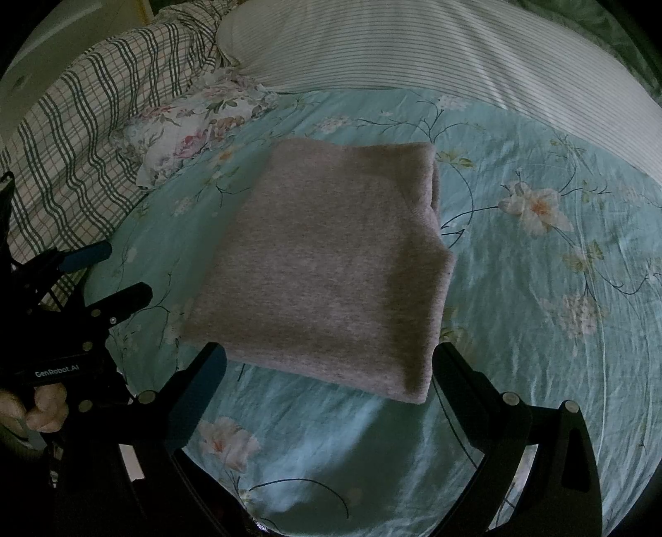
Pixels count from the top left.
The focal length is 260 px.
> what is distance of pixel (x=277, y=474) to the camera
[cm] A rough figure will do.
Approximately 15 centimeters.
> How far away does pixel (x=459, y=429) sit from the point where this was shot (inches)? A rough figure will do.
Approximately 5 inches.
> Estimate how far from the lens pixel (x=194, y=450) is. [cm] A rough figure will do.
Approximately 17 centimeters.
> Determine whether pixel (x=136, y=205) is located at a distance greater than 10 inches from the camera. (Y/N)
Y.
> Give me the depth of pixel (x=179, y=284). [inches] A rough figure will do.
Approximately 12 inches.
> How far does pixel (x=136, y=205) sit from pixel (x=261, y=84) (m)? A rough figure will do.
Approximately 0.49 meters.
